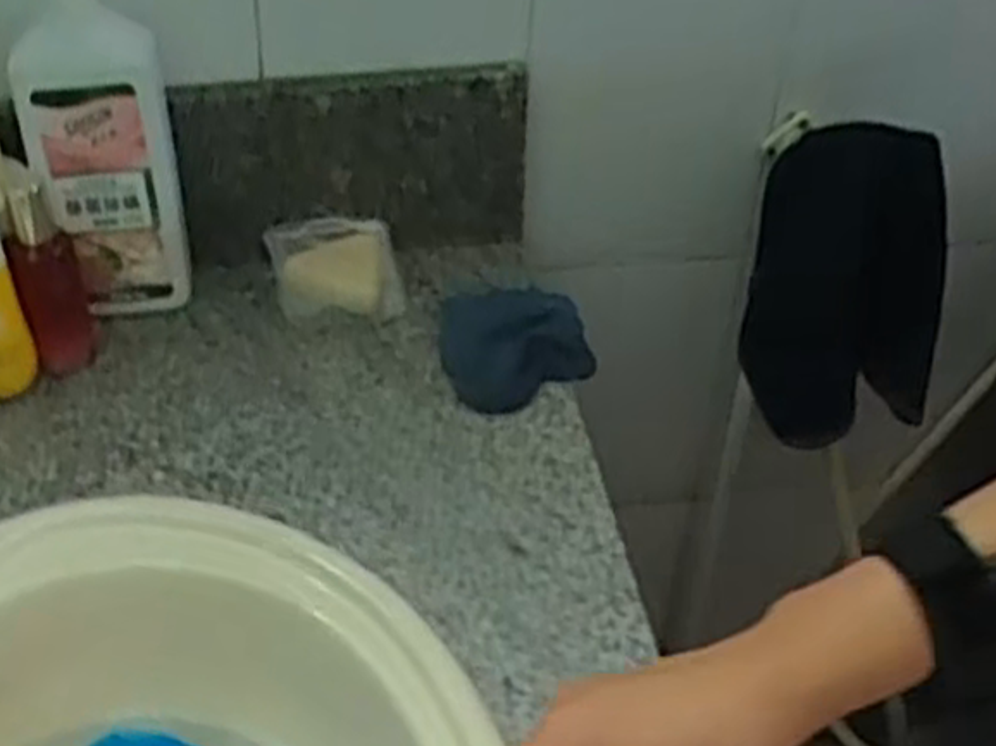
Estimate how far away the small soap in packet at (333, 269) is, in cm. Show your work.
Endpoints: (273, 272), (399, 273)
Real span ≈ 9.8 cm
Span in the image = sqrt((399 - 273)^2 + (273 - 272)^2) = 126 px
Focal length ≈ 1280 px
Distance = focal length * real span / span in the image = 1280 * 9.8 / 126 = 99.6 cm
